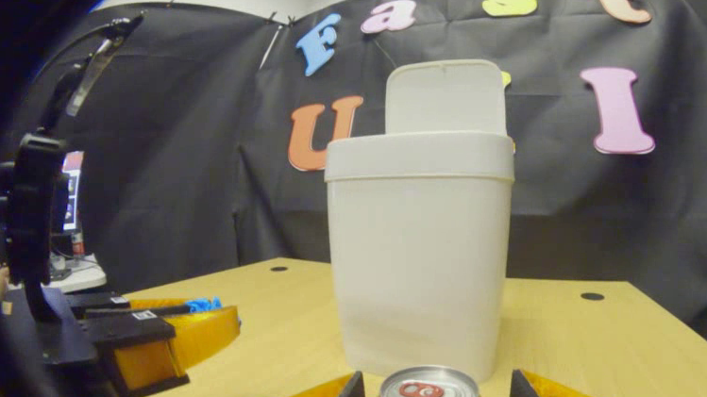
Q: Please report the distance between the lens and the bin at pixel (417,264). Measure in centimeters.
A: Its depth is about 27.8 centimeters.
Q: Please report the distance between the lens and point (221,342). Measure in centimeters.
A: Its depth is about 17.2 centimeters.
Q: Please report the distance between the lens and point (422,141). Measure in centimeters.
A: Its depth is about 27.4 centimeters.
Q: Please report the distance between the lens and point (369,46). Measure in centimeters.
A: Its depth is about 100.0 centimeters.
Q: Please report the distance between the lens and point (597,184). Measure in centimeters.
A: Its depth is about 54.2 centimeters.
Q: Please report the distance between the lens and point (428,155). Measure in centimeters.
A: Its depth is about 27.2 centimeters.
